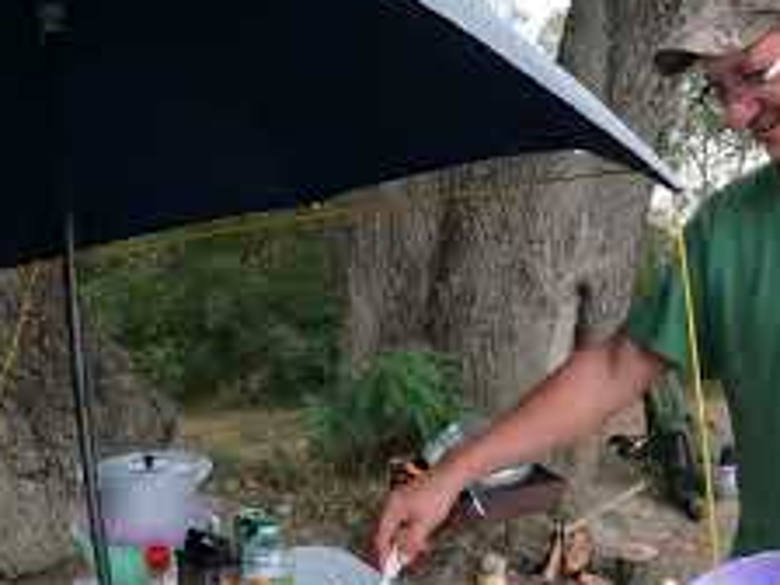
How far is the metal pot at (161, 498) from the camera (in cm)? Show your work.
Opposite edges: (97, 472), (211, 472)
True size ≈ 28.8 cm
Size in pixels = 211 - 97 = 114 px
Focal length ≈ 1030 px
Distance from the camera = focal length * true size / size in pixels = 1030 * 28.8 / 114 = 260.2 cm
